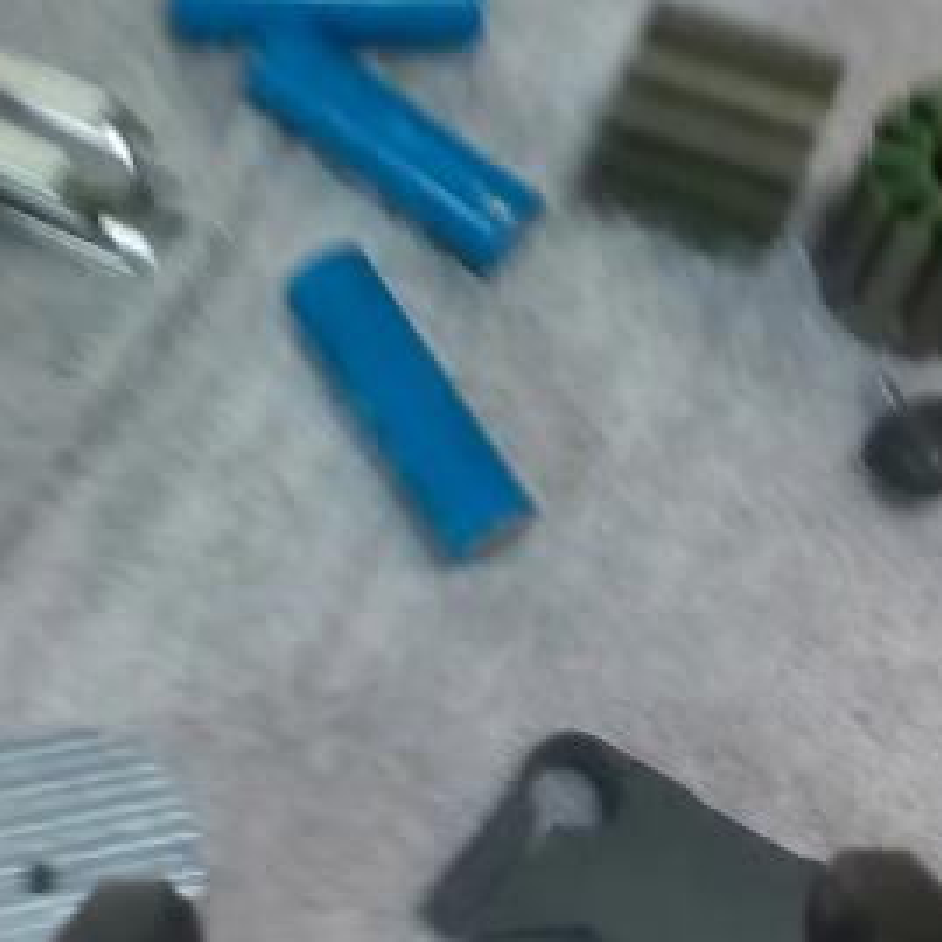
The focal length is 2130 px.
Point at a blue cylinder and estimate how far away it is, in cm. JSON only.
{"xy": [442, 463], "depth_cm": 37.9}
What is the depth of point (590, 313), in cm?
41.3
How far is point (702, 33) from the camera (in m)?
0.406
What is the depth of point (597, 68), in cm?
44.4
